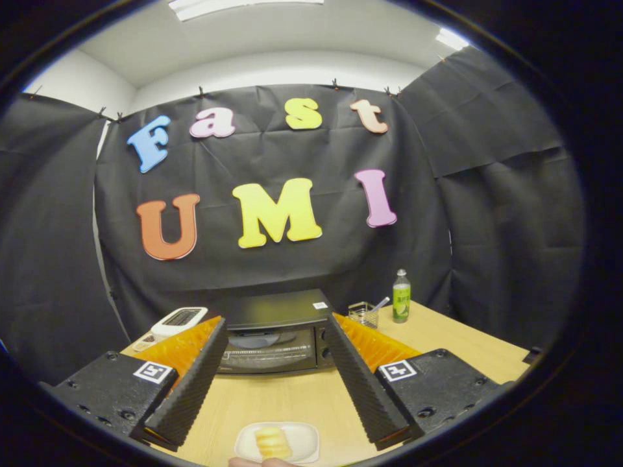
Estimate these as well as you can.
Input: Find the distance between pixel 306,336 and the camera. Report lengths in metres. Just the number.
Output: 0.406
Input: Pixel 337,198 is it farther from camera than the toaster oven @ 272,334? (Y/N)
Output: Y.
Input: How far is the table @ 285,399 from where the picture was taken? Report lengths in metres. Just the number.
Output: 0.315
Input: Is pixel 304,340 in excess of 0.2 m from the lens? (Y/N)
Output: Y.
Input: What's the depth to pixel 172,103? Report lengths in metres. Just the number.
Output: 0.870
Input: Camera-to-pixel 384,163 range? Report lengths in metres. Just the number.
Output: 0.995
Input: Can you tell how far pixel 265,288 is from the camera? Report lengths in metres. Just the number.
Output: 0.801
